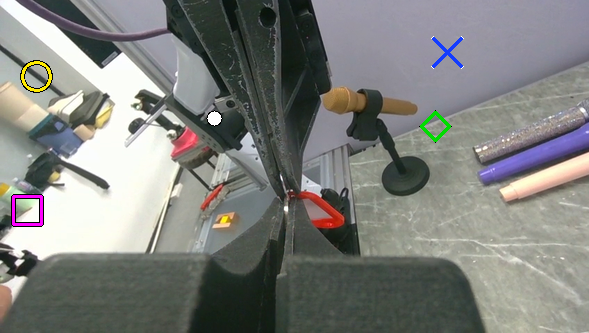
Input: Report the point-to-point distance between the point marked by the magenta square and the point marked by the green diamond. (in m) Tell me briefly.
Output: ~2.54 m
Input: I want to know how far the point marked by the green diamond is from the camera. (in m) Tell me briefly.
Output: Somewhere near 0.77 m.
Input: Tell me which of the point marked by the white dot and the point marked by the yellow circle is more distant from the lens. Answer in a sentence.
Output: The point marked by the yellow circle is more distant.
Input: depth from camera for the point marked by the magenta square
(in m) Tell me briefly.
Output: Close to 2.01 m.
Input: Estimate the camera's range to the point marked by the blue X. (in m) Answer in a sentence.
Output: The camera is 0.69 m from the point marked by the blue X.
